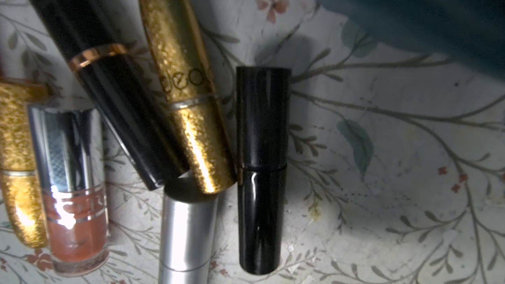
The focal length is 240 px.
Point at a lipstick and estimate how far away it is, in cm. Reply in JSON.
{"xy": [264, 84], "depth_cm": 8.0}
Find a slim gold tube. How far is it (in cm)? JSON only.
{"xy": [168, 17], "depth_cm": 7.7}
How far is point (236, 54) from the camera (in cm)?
9.4
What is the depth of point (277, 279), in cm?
12.9
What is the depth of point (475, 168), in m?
0.103
